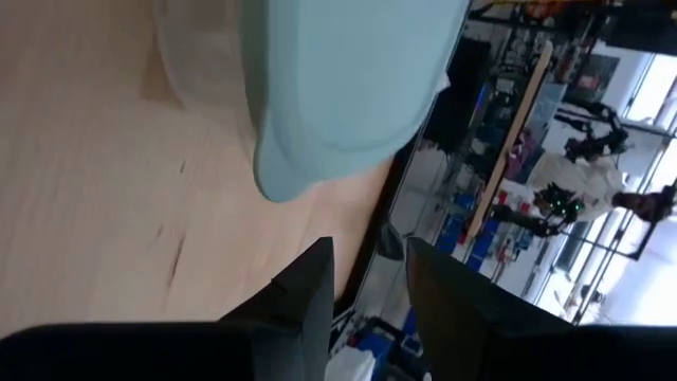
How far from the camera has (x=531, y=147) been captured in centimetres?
289.2

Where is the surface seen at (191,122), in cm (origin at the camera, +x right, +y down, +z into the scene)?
(-7.4, -3.4, 16.8)

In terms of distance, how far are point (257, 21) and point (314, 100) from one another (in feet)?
0.11

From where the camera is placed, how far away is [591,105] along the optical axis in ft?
8.94

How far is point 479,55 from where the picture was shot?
2113mm

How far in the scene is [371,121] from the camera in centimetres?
15.9

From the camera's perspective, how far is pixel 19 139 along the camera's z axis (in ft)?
0.37

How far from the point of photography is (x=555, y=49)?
9.495ft

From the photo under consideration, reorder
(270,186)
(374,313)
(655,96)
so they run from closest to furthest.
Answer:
(270,186)
(655,96)
(374,313)

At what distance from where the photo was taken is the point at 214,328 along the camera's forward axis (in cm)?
3.4

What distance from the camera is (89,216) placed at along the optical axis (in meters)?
0.14

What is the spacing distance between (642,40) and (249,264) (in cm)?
353.0

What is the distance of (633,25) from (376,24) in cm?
354.5

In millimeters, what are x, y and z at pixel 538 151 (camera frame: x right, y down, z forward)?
(1659, -340, 2872)

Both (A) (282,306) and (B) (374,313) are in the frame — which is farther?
(B) (374,313)

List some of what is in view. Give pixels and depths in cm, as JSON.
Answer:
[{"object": "lid", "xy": [339, 85], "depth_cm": 13.1}]

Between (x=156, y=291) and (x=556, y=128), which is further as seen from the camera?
(x=556, y=128)

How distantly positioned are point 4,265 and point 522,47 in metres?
3.65
